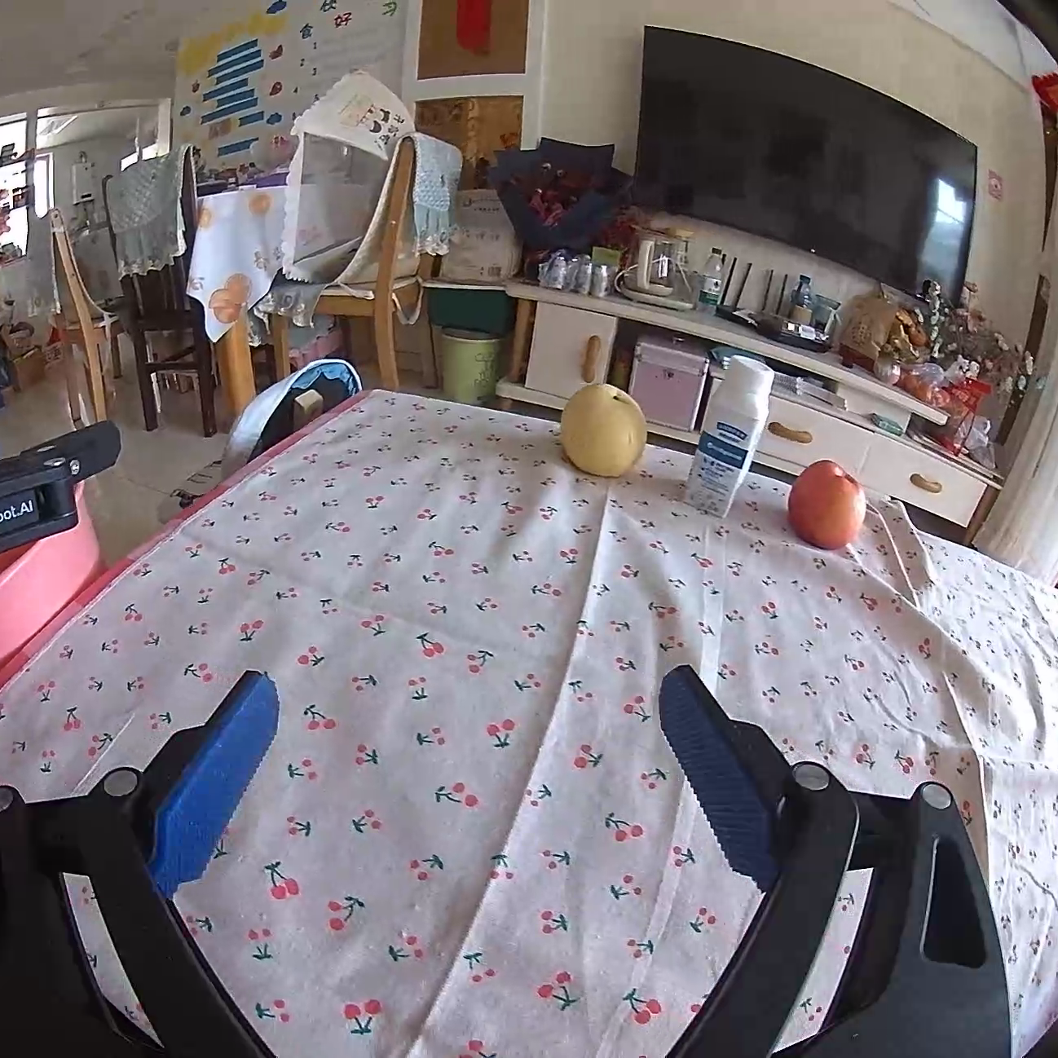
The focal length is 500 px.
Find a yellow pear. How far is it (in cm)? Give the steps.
Pixel: (602, 423)
Endpoints: (603, 384), (603, 476)
Size in the image = 476 - 384 = 92 px
Actual size: about 8.1 cm
Depth = focal length * actual size / size in the image = 500 * 8.1 / 92 = 44.0 cm
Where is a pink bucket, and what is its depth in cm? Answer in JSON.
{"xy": [63, 566], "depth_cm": 27.0}
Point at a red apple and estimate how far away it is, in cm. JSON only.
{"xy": [825, 508], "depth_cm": 35.3}
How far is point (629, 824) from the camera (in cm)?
19.2
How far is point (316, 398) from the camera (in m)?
0.600
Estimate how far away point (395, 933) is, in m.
0.150
